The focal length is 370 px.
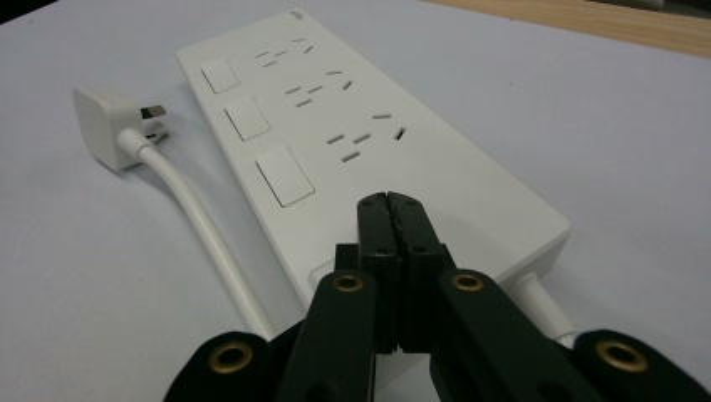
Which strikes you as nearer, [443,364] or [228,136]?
[443,364]

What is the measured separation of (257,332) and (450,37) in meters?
0.217

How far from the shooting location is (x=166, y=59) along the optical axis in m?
0.266

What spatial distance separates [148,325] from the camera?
0.441 ft

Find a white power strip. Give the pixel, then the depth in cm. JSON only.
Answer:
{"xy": [352, 141], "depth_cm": 14.9}

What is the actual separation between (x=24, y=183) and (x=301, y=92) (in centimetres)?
15.9

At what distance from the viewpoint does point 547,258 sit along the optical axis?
11.7cm

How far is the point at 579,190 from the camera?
0.500ft

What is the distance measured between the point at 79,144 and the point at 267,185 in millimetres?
149

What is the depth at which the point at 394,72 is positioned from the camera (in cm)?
22.2

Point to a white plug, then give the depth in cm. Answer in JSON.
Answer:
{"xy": [104, 128], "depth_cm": 17.3}

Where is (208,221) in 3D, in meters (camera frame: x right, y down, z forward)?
(-0.057, 0.008, 0.142)

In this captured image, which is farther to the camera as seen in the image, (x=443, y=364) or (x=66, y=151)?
(x=66, y=151)

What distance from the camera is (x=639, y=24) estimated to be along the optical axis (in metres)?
0.263

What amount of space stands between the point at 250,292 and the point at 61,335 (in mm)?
76

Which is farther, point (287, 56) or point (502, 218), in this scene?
point (287, 56)

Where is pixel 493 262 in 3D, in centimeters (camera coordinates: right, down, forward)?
(4.2, 1.8, 10.9)

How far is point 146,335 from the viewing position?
132 millimetres

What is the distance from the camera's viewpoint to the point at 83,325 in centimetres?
13.7
